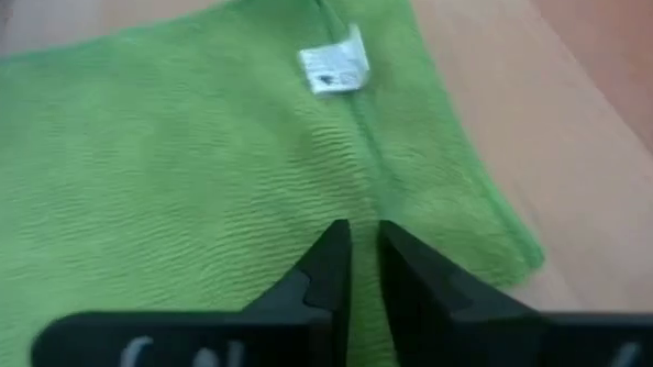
How far into the scene is pixel column 515, row 7, counting from the camera? A rough figure will do. Write numbers in words.
=> Fifteen centimetres
Pixel column 148, row 75 vs pixel column 464, row 195: is the first one nearer the camera?
=> No
Is it pixel column 307, row 63 or pixel column 352, row 338 that's farther from the camera?
=> Pixel column 307, row 63
From the camera, how far is pixel column 312, row 126? A rough figure will do. Write numbers in words.
=> Thirteen centimetres
Tell me the distance from the viewpoint to pixel column 563, row 175. A rough figure will do. Write numbers in words.
=> Twelve centimetres
Taking depth into account, what's the distance between pixel column 148, row 75 and pixel column 464, row 195? A rough figure will do. Write numbers in words.
=> Thirteen centimetres
